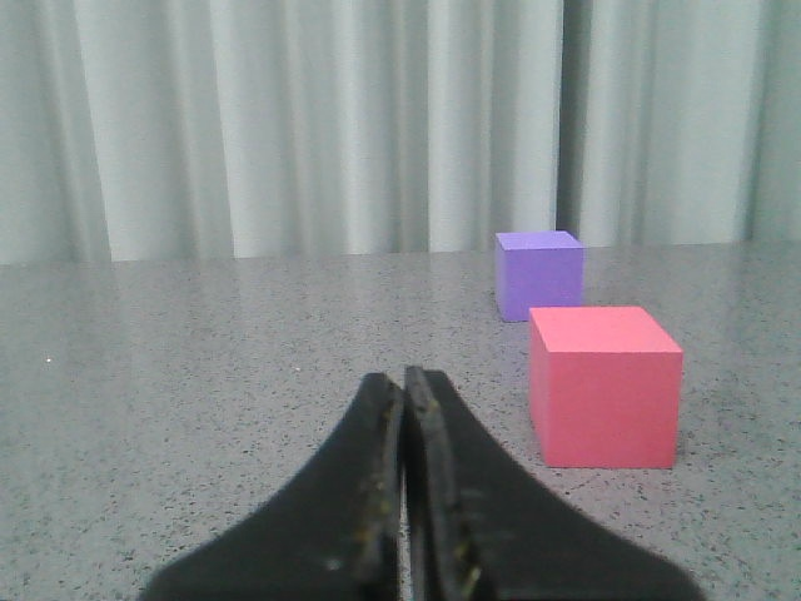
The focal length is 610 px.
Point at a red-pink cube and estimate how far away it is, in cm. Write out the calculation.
Pixel: (605, 387)
Edges: (606, 307), (606, 467)
Apparent size = 467 − 307 = 160 px
Physical size ≈ 8.2 cm
Distance = focal length × physical size / apparent size = 610 × 8.2 / 160 = 31.3 cm
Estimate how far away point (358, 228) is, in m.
0.713
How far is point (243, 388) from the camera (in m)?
0.392
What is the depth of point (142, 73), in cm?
68.4
